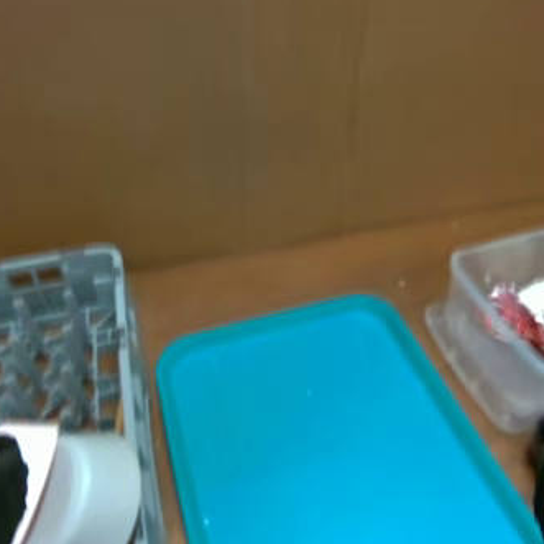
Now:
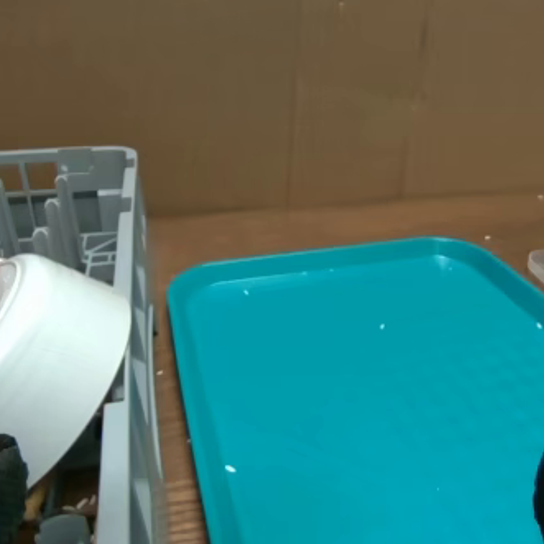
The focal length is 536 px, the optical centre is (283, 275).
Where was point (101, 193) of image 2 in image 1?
[96, 281]
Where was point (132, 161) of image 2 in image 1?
[119, 269]
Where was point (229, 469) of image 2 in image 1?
[206, 522]
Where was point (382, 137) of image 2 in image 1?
[321, 194]
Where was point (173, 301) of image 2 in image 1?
[161, 380]
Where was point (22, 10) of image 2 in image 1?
[13, 144]
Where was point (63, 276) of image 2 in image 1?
[99, 458]
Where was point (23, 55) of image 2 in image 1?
[19, 174]
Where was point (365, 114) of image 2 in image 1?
[305, 180]
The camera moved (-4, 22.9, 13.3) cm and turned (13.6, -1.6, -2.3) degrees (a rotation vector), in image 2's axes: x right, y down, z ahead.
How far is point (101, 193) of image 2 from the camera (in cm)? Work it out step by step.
In image 1: (96, 281)
Lens distortion: small
Corrected for the turn = (96, 281) rotated by (-13.6, 1.6, 2.3) degrees = (105, 403)
Disparity in y = 403 - 193 = 210 px
Pixels from centre = 403 - 275 = 128 px
Depth = (focal length * move down - pixels from centre * move ahead) / disparity = (536 * 22.9 - 128 * 13.3) / 210 = (12274.4 - 1702.4) / 210 = 10572 / 210 = 50.3 cm
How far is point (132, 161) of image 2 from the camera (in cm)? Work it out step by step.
In image 1: (119, 269)
Lens distortion: small
Corrected for the turn = (119, 269) rotated by (-13.6, 1.6, 2.3) degrees = (129, 391)
Disparity in y = 391 - 161 = 230 px
Pixels from centre = 391 - 275 = 116 px
Depth = (focal length * move down - pixels from centre * move ahead) / disparity = (536 * 22.9 - 116 * 13.3) / 230 = (12274.4 - 1542.8) / 230 = 10731.6 / 230 = 46.7 cm
